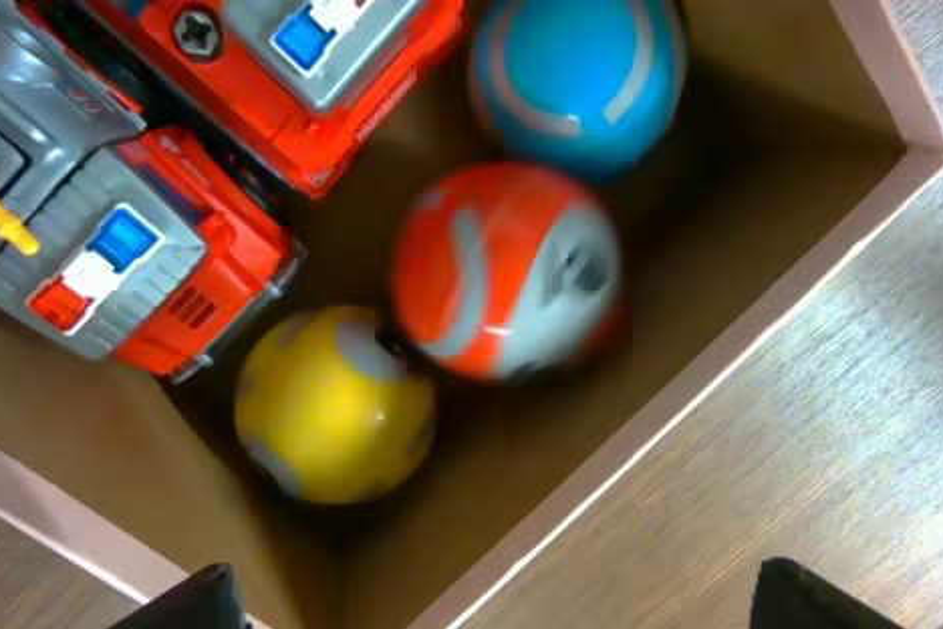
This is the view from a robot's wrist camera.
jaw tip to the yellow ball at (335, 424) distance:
0.09 meters.
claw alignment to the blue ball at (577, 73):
Right by 0.02 meters, up by 0.07 meters.
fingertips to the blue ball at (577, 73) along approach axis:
0.11 meters.
